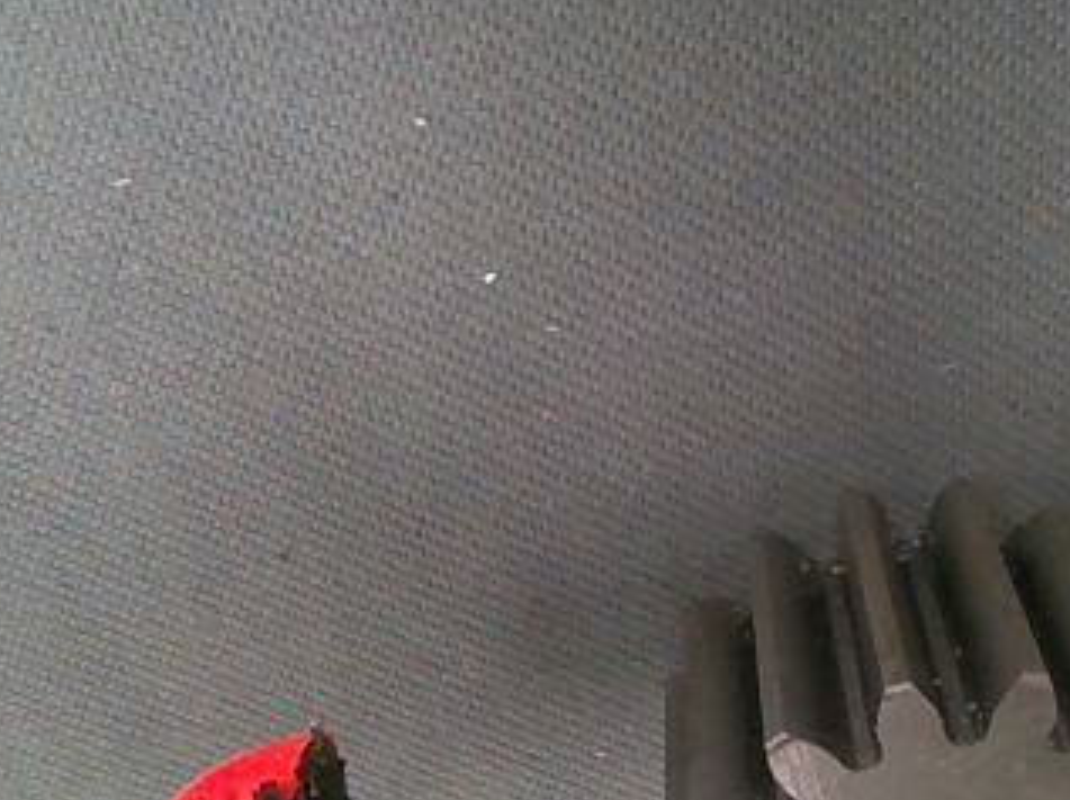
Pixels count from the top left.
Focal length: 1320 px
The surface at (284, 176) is 0.000 m above the tabletop.
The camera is 0.089 m above the tabletop.
